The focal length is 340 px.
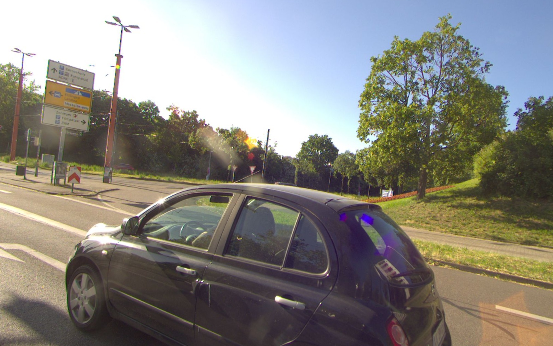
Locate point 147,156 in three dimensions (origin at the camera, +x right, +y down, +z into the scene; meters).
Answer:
(-25.84, -3.11, 69.95)

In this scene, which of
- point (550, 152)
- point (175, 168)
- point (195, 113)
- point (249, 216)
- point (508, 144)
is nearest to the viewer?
point (249, 216)

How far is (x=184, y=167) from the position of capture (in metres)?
72.6

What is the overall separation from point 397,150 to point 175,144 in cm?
6292

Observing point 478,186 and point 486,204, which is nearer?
point 486,204

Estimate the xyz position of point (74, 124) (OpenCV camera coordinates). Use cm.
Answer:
(-1113, -257, 1950)

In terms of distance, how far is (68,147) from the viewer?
65864 mm

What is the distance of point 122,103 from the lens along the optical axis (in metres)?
65.9

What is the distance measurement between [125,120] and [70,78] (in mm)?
46977

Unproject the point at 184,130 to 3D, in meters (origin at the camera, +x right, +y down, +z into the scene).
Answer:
(-19.78, -8.90, 75.18)

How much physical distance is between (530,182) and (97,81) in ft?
80.8

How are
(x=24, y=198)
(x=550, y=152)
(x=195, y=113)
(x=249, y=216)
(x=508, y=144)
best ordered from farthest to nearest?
1. (x=195, y=113)
2. (x=508, y=144)
3. (x=550, y=152)
4. (x=24, y=198)
5. (x=249, y=216)

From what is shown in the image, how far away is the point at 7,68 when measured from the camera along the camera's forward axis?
71217 mm

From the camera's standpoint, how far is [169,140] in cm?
7284

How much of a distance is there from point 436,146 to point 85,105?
21.1 m

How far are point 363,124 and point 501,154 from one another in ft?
28.8

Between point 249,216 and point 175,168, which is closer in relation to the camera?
point 249,216

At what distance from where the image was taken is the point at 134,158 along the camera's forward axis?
68.9 m

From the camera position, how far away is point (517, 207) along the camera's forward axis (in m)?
17.4

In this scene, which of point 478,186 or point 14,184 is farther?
point 478,186

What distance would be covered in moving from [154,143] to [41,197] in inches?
2485

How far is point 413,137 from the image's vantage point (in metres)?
18.1

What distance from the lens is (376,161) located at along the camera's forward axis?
2451cm
